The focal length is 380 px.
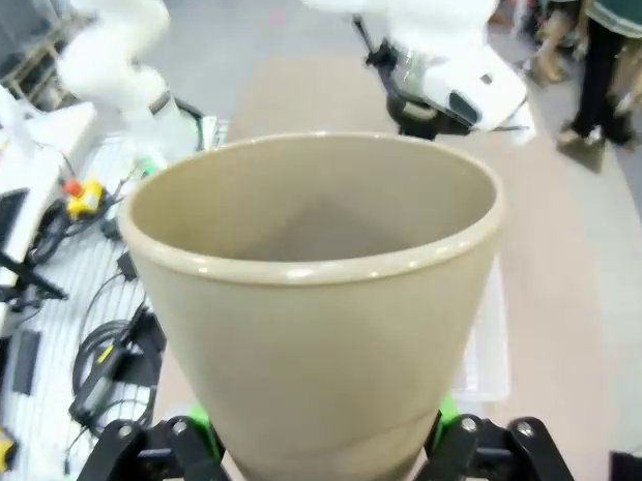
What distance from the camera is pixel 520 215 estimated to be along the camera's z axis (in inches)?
19.41

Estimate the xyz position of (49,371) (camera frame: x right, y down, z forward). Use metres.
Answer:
(-0.561, 0.264, 0.597)

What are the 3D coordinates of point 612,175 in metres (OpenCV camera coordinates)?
(1.497, -0.353, 1.505)

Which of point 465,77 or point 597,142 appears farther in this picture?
point 597,142

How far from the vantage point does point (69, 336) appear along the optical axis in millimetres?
631

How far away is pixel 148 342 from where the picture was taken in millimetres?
591

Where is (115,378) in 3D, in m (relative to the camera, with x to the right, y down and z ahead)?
(-0.373, 0.246, 0.579)

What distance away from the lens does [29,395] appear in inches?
22.44

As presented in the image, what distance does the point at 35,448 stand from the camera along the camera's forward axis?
0.516m

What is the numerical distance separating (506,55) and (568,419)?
238.0 cm

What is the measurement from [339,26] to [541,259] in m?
2.379

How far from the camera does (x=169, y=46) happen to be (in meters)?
2.494

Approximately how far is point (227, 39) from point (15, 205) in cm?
212.9

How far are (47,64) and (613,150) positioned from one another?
3.786 m

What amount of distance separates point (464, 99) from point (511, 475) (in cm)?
24.9

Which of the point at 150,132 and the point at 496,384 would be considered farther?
the point at 150,132

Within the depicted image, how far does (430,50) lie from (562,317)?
1.224ft

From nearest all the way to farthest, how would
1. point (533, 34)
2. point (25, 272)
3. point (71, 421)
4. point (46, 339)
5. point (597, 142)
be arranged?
point (25, 272), point (71, 421), point (46, 339), point (597, 142), point (533, 34)

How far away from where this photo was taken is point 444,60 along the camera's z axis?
252mm

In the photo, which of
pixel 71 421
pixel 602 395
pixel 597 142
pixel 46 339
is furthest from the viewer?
pixel 597 142

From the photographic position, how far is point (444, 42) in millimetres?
240

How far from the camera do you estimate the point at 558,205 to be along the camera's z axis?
494 mm

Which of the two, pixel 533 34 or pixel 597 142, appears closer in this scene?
pixel 597 142
